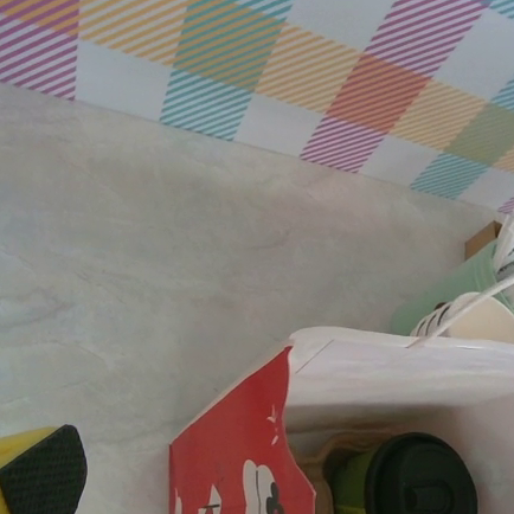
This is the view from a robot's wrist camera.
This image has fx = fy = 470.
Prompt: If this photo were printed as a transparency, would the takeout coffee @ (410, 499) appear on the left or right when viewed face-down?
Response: left

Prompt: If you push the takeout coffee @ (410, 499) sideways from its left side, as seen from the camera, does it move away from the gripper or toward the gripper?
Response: away from the gripper

